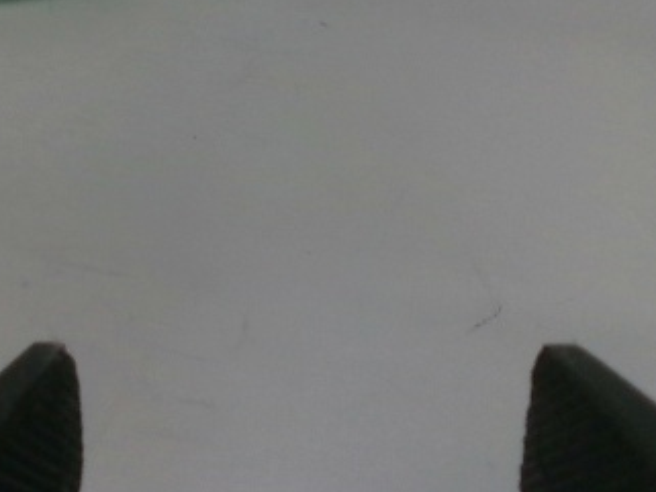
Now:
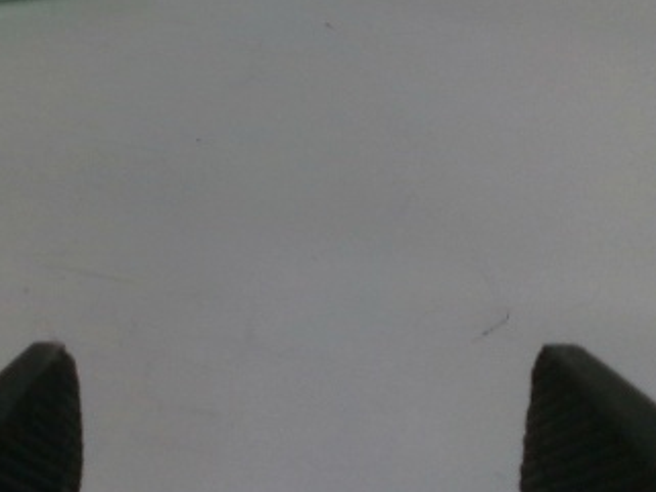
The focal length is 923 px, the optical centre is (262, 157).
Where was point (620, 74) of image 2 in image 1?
[612, 72]
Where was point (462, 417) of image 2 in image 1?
[456, 409]
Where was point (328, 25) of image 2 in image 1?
[323, 24]
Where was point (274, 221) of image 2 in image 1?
[270, 217]
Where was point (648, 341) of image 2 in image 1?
[640, 335]
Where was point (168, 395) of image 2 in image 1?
[165, 387]
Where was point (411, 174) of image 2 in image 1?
[406, 171]
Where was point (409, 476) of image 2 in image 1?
[403, 467]
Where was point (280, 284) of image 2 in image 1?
[276, 279]
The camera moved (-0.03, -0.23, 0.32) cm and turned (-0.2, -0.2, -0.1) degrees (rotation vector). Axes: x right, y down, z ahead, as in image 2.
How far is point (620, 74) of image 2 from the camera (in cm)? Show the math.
Same point in image 1: (612, 72)
Lens distortion: small
Without the rotation = (612, 72) rotated by (0.2, 0.2, 0.1) degrees = (616, 69)
Shift in y = 69 − 74 = -5 px, too small to triangulate
Depth ≈ 41.9 cm
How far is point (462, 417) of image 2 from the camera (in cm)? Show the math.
Same point in image 1: (456, 409)
Lens distortion: small
Without the rotation = (456, 409) rotated by (0.2, 0.2, 0.1) degrees = (459, 406)
Shift in y = 406 − 417 = -11 px
Pixels from centre = 406 − 157 = 249 px
Depth = (focal length × move down − pixels from centre × move ahead) / shift = (923 × (-0.23) − 249 × 0.32) / (-11) = (-212.29 − 79.68) / (-11) = -291.97 / (-11) = 26.5 cm
